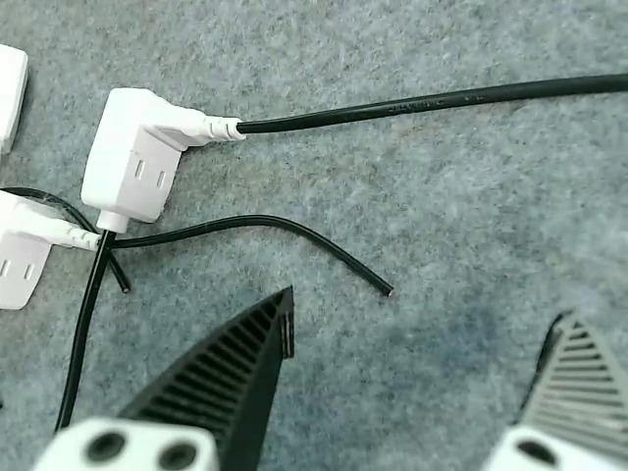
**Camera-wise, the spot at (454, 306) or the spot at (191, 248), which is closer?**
The spot at (454, 306).

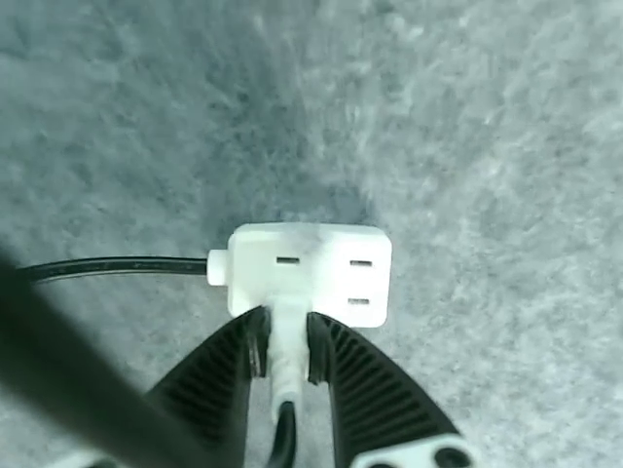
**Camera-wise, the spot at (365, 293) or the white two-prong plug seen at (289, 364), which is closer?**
The white two-prong plug seen at (289, 364).

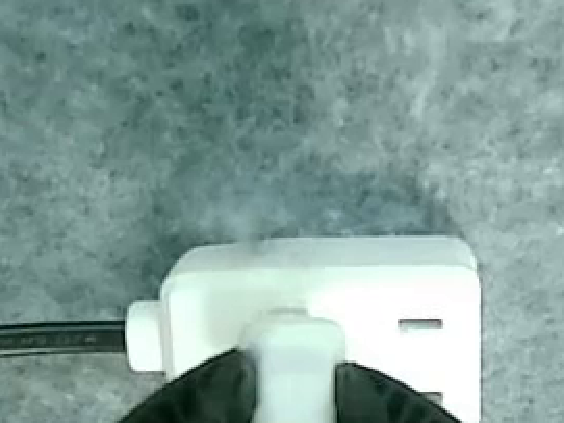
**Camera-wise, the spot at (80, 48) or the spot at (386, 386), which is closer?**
The spot at (386, 386).

